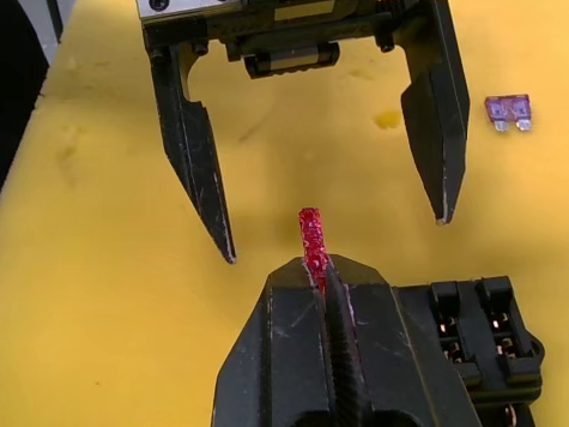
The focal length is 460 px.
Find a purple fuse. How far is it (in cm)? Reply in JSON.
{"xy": [508, 109], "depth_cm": 21.3}
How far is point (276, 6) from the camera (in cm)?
14.8
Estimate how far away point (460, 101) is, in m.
0.158
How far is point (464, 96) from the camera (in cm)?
16.0
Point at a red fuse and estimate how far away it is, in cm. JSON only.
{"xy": [316, 259], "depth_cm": 10.2}
